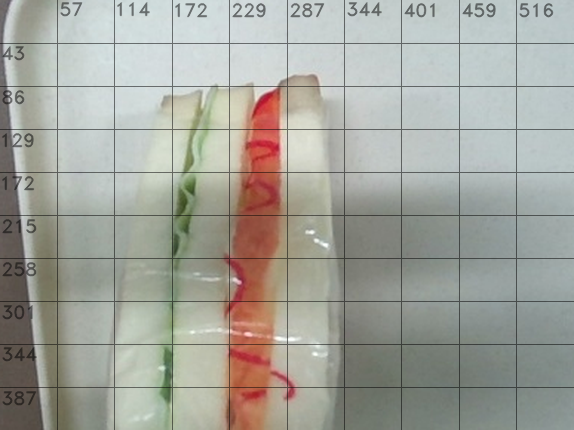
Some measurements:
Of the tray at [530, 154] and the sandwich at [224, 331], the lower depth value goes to the sandwich.
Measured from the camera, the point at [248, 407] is 4.7 inches away.
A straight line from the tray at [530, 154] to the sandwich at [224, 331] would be 5.2 inches long.
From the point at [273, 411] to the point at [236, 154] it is 2.4 inches.
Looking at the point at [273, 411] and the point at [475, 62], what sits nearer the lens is the point at [273, 411].
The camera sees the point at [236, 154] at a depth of 5.6 inches.
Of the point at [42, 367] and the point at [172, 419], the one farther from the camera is the point at [42, 367].
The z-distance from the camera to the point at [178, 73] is 7.4 inches.
